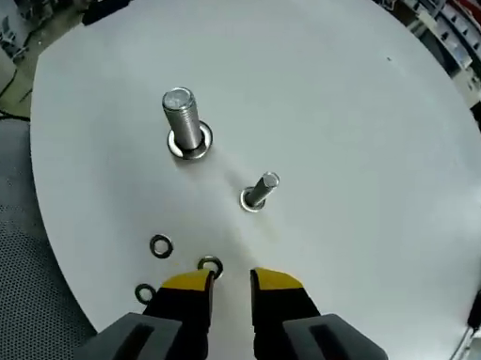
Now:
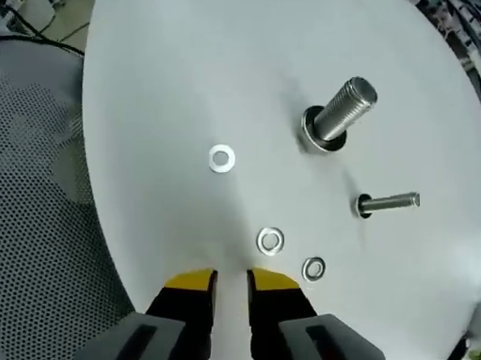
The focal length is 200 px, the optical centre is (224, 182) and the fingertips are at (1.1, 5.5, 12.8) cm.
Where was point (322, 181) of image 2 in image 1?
[202, 186]
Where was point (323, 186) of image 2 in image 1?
[203, 190]
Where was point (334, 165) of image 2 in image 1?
[213, 168]
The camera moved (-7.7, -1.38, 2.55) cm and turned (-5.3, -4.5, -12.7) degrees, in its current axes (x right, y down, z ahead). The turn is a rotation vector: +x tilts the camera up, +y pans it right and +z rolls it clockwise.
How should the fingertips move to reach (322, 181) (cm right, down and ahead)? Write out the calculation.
Same point in image 1: (202, 186)
Lens distortion: too large to triangulate
Depth by eye ≈ 13.7 cm
Right of the camera ≈ 7.3 cm
Down from the camera ≈ -0.1 cm
From the fingertips = (right, down, depth) − fingertips = (7.3, -0.1, 13.7) − (1.1, 5.5, 12.8) = (6.2, -5.6, 0.9) cm
Would the fingertips close on that exact spot? no
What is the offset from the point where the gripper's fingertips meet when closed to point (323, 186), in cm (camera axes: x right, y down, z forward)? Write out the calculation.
Same point in image 1: (203, 190)
Lens distortion: too large to triangulate
Depth by eye ≈ 13.6 cm
Right of the camera ≈ 7.3 cm
Down from the camera ≈ 0.3 cm
From the fingertips = (right, down, depth) − fingertips = (7.3, 0.3, 13.6) − (1.1, 5.5, 12.8) = (6.2, -5.2, 0.8) cm
Would the fingertips close on that exact spot? no
